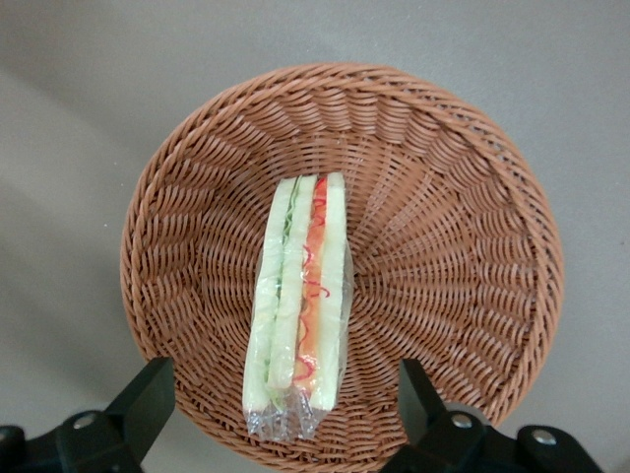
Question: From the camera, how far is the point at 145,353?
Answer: 28.2 cm

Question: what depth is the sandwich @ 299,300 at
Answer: 21.3 cm

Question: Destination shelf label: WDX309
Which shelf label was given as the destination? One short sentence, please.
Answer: The destination shelf label is WDX309.

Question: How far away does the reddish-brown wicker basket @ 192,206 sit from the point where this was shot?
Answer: 28.3 cm

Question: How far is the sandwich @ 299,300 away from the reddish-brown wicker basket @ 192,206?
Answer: 12.3 cm

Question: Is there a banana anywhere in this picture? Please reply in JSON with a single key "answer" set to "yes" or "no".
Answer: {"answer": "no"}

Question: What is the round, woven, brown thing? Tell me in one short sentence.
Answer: It is a wicker basket.

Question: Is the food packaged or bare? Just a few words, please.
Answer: Wrapped in clear plastic

